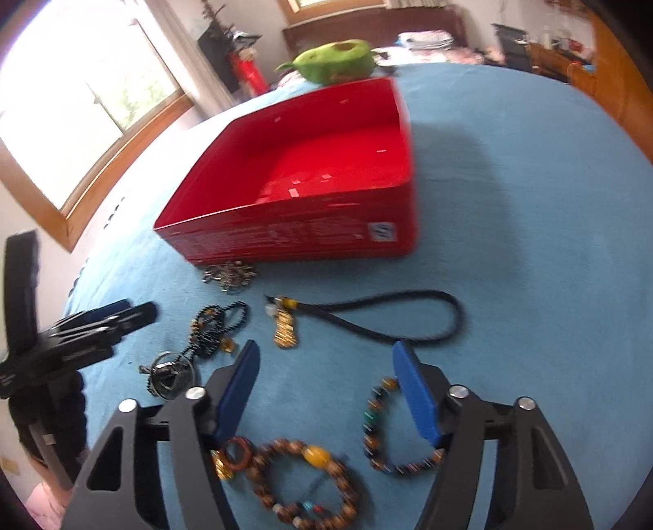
1. Report the depth value at the point at <536, 279>. [metres]
0.129 m
2. how far away is the point at <450, 394> from the camera in this shot
[metres]
0.070 m
3. Looking at this photo, what's the depth of the point at <221, 190>, in metres?
0.298 m
4. I need the depth offset of the point at <141, 274> relative to the point at <218, 326>, please. [metres]
0.091 m
